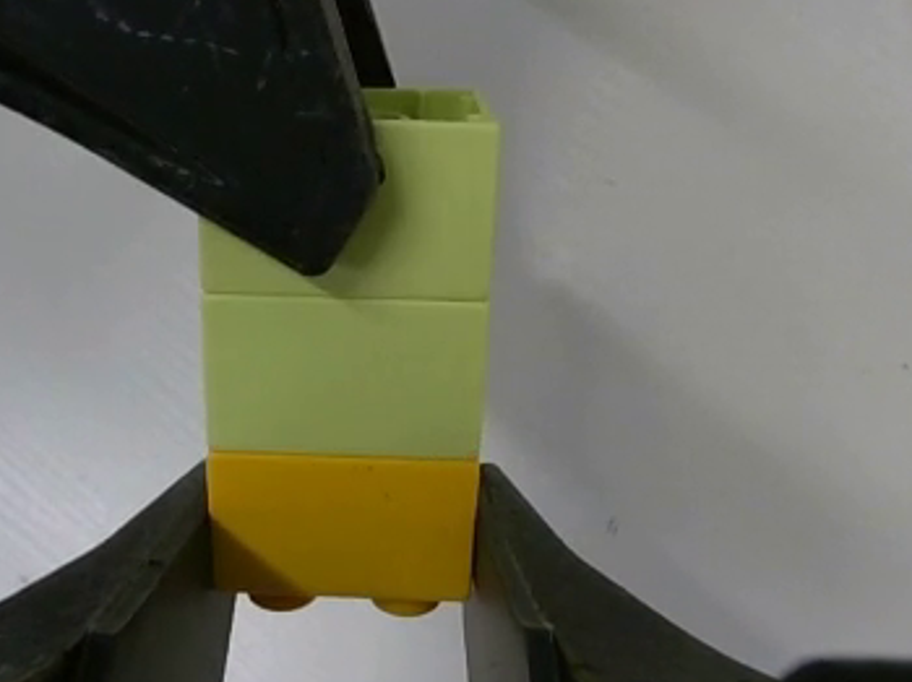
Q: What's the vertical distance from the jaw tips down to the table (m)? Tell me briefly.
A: To bring its tips level with the table, the hand must descend 0.117 m.
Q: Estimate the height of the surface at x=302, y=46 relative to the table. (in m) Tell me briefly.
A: Relative to the table, the height of the surface at x=302, y=46 is 0.169 m.
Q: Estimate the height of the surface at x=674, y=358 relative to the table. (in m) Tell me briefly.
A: Measured up from the table, the surface at x=674, y=358 is at 0.000 m.
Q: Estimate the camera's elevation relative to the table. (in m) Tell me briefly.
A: The camera is 0.263 m above the table.
